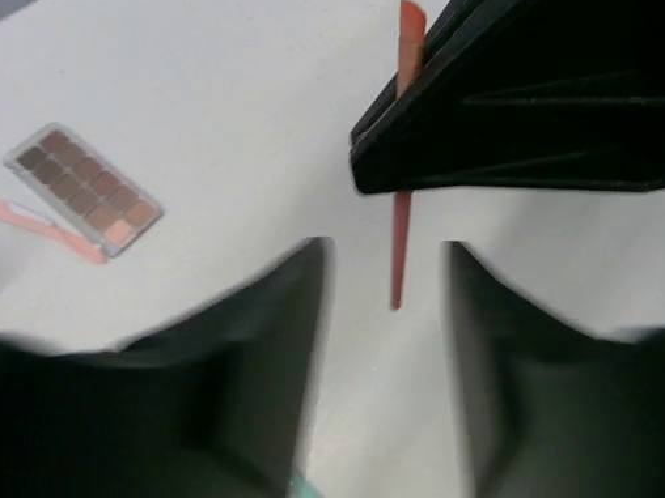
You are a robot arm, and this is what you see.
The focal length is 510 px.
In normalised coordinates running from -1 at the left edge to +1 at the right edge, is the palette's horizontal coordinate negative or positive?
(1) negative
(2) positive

(1)

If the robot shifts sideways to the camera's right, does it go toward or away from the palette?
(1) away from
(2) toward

(1)

